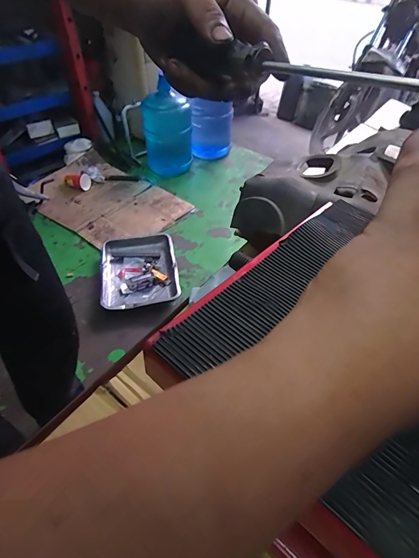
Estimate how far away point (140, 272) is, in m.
1.313
